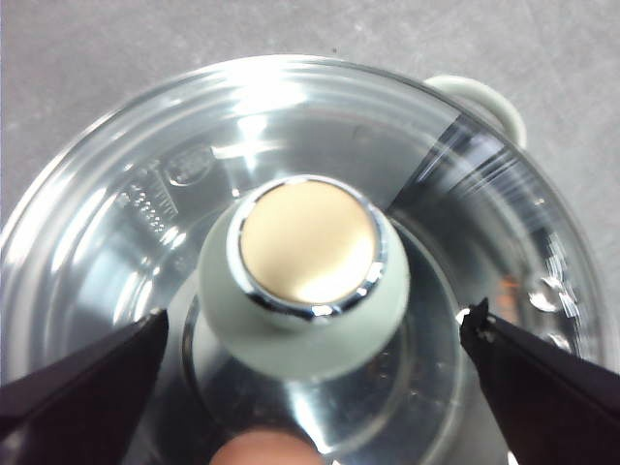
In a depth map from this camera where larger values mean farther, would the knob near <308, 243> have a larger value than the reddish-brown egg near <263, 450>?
no
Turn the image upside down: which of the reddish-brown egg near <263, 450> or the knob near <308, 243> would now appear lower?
the knob
